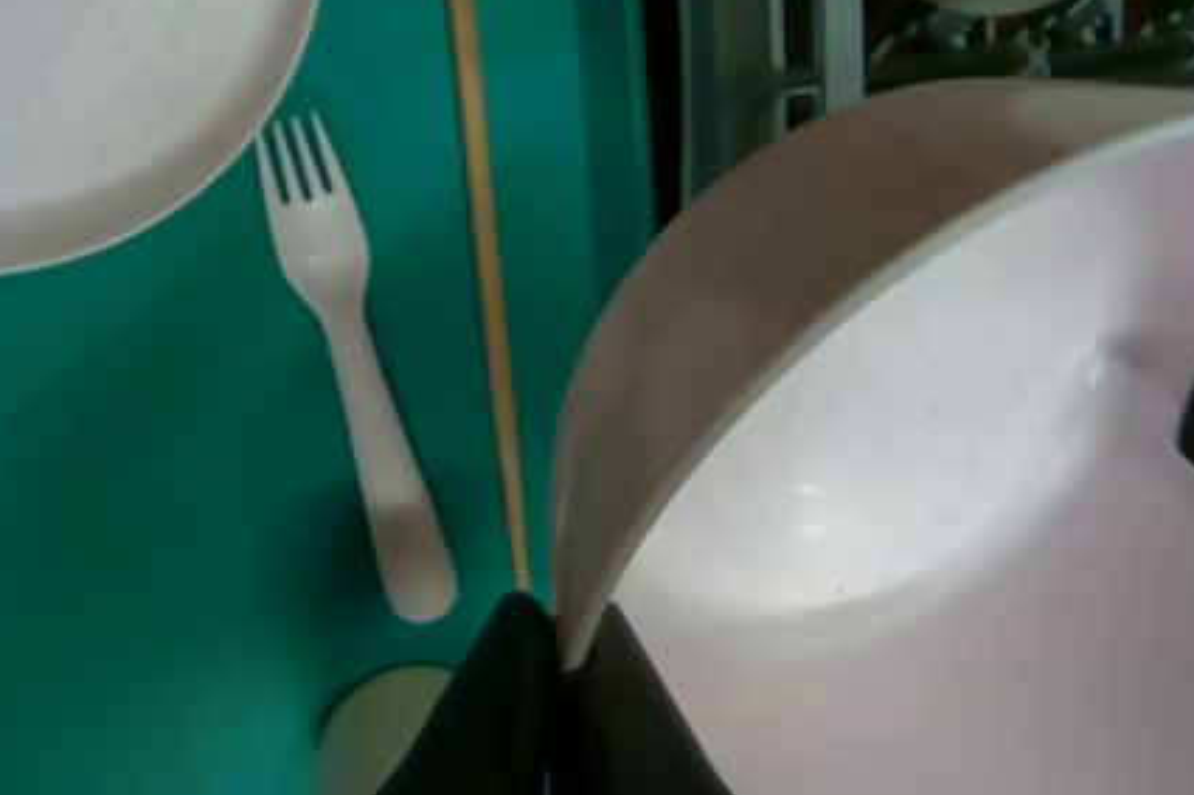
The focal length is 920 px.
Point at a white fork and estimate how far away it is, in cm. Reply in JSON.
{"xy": [316, 226], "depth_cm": 26.0}
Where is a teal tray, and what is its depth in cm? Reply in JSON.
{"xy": [23, 608], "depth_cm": 26.1}
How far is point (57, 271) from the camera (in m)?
0.249
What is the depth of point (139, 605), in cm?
27.0
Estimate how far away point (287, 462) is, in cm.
27.4
